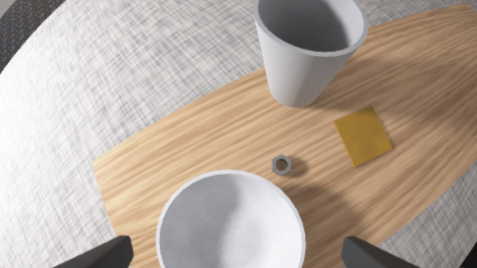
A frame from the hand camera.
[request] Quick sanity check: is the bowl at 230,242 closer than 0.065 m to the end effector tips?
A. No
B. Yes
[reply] A. No
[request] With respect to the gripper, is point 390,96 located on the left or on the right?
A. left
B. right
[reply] B. right
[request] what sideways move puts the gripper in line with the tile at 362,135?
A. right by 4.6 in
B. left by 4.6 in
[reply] A. right by 4.6 in
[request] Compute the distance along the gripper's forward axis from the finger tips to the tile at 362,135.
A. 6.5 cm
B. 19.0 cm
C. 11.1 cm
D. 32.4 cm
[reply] C. 11.1 cm
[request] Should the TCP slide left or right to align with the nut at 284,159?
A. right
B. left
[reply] A. right
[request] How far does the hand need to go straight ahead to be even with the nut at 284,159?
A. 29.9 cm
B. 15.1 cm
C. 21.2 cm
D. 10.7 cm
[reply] D. 10.7 cm
